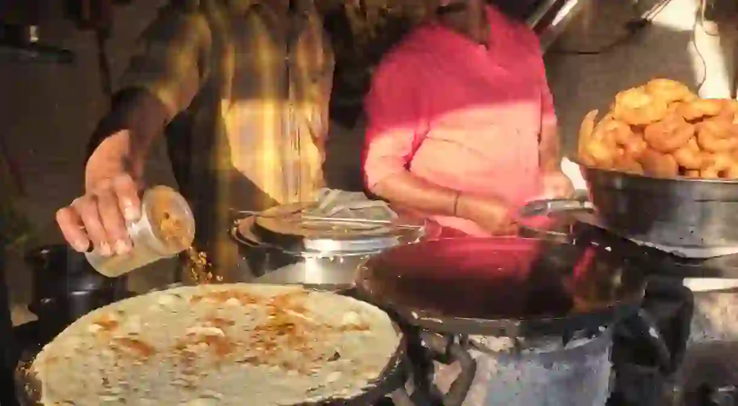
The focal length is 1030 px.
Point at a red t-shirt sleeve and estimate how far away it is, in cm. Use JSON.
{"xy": [390, 121], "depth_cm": 259.6}
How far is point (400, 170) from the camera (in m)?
2.607
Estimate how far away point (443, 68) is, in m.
2.621
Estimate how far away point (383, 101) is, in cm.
260.4
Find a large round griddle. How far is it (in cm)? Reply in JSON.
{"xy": [505, 285], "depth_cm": 172.7}
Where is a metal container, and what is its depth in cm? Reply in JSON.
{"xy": [316, 254], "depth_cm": 196.2}
